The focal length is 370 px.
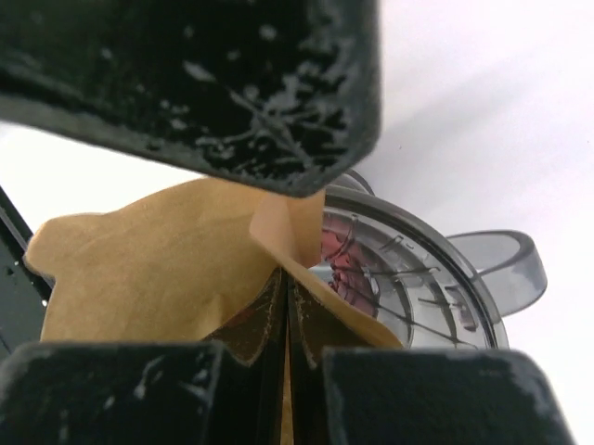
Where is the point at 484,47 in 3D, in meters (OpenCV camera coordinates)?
(0.136, -0.128, 0.259)

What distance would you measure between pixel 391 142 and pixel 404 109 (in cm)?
2.5

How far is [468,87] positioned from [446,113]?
2.3cm

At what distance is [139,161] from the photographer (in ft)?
0.993

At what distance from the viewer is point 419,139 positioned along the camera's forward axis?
27.6 centimetres

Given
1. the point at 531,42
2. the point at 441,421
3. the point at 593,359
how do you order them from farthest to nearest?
the point at 593,359
the point at 531,42
the point at 441,421

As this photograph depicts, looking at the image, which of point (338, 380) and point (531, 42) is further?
point (531, 42)

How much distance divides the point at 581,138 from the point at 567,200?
1.82 inches

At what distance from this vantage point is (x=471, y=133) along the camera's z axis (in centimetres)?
27.1

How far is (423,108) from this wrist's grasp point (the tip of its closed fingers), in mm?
191

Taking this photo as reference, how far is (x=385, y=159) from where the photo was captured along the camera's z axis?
0.923ft

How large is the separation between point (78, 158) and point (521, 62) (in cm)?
35.6

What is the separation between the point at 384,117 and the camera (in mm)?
276

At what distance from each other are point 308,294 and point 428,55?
23.2 centimetres

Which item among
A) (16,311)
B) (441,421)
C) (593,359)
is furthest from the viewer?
(16,311)

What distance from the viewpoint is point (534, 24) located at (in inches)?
9.97

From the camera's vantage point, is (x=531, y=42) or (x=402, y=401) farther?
(x=531, y=42)

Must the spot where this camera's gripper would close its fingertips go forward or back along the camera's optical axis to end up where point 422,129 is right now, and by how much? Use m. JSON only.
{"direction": "forward", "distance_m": 0.125}

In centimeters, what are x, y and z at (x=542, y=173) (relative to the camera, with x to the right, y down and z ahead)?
(18.5, -3.9, 27.1)

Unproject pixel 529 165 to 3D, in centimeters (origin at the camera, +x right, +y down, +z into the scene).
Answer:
(17.5, -4.5, 27.1)

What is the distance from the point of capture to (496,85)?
0.864 feet

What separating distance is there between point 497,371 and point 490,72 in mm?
289

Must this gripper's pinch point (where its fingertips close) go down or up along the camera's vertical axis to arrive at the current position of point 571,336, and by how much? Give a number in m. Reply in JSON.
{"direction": "down", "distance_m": 0.071}

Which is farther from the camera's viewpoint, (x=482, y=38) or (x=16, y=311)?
(x=16, y=311)

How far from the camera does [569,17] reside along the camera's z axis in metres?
0.250

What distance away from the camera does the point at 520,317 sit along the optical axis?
294 millimetres

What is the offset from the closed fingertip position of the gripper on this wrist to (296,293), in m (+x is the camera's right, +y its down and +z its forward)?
(0.004, 0.000, -0.040)
